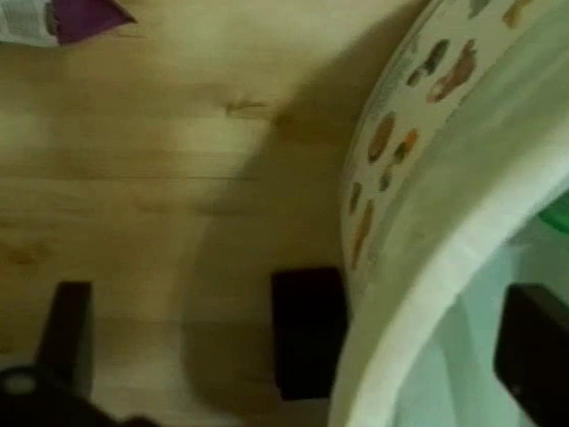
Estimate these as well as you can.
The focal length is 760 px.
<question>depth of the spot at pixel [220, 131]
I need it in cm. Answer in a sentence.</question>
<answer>The camera is 46.2 centimetres from the spot at pixel [220, 131].</answer>
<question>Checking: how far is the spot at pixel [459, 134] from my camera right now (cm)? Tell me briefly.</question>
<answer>Close to 27.8 centimetres.</answer>
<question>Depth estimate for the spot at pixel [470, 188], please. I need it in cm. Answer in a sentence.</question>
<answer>The depth is 25.6 centimetres.</answer>
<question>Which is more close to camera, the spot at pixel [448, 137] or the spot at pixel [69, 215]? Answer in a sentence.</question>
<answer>The spot at pixel [448, 137] is closest.</answer>
